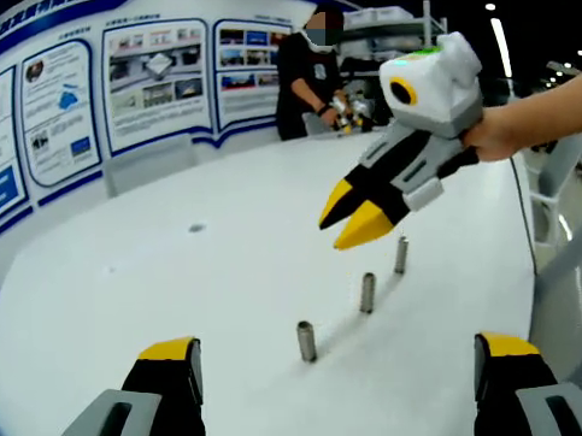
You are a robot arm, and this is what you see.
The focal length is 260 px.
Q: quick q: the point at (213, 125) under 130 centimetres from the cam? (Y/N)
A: N
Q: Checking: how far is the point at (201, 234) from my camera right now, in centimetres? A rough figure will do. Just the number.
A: 51
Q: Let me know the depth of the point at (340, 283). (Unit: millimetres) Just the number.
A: 339
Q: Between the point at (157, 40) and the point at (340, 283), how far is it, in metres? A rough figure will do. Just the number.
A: 2.29
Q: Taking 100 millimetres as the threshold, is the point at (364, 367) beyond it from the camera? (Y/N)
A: Y
